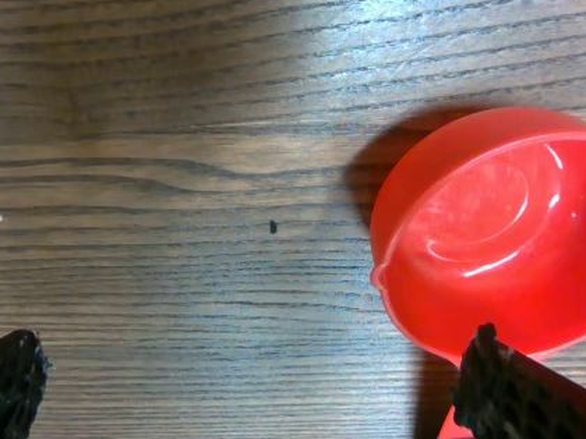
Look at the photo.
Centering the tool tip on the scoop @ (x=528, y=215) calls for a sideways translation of 7.6 centimeters to the right.
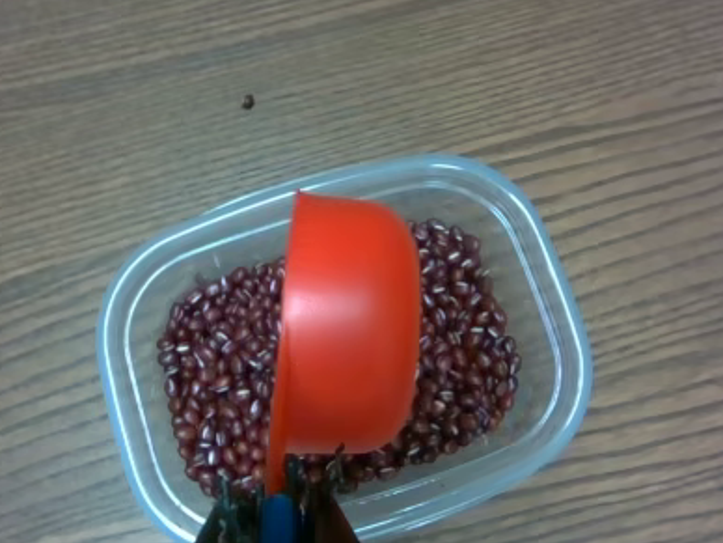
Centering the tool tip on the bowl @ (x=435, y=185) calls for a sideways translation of 4.9 centimeters to the right.
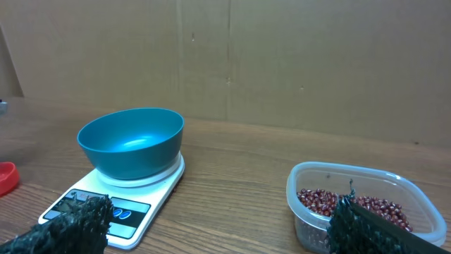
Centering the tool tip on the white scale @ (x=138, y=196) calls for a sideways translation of 12.9 centimeters to the left.
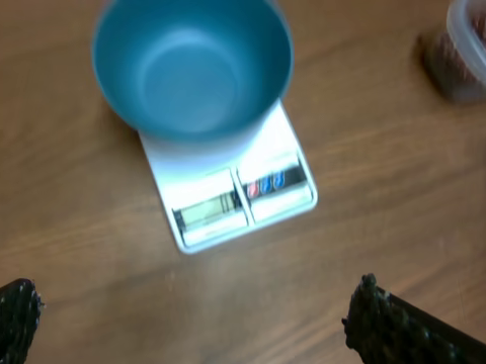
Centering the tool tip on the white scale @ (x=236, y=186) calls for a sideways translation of 3.8 centimeters to the right.
